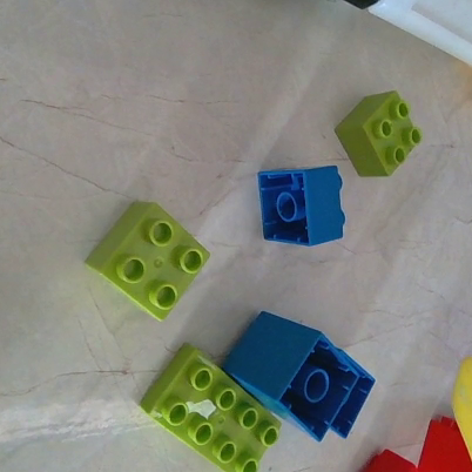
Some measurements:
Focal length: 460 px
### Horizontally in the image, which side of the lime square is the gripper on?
right

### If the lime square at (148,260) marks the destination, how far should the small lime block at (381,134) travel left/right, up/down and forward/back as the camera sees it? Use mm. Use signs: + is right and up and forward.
(-102, -53, -54)

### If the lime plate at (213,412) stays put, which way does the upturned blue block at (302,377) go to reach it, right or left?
left

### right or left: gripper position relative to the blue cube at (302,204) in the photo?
left

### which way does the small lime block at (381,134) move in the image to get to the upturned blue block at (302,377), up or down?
down

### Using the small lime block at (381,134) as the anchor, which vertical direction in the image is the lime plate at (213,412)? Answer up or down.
down

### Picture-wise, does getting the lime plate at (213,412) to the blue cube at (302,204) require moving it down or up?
up

